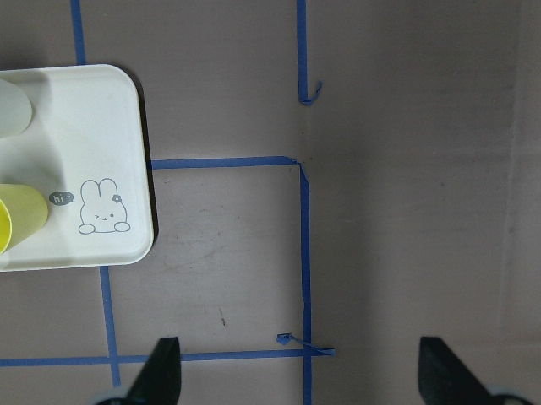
What's the camera's distance to the spot at pixel (293,115)?
43.8cm

The spot at pixel (512,294) — depth?
48.0cm

distance camera the spot at pixel (123,215)
45.4cm

What's the range from the camera to the spot at pixel (268,78)?
43.0cm

